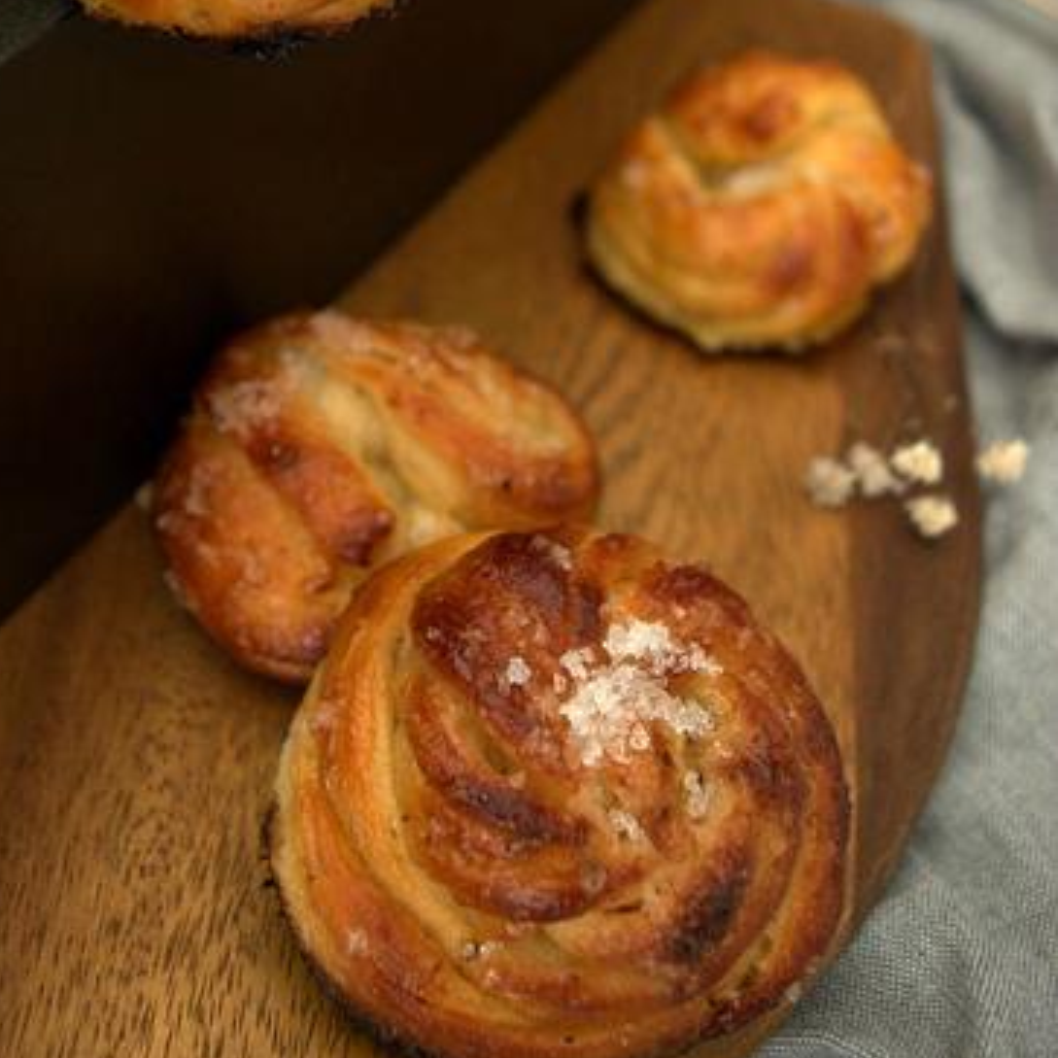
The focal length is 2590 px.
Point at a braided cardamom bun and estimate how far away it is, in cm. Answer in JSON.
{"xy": [555, 805], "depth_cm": 38.4}
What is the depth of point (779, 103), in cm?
53.3
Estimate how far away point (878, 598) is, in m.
0.47
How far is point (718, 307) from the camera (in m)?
0.51
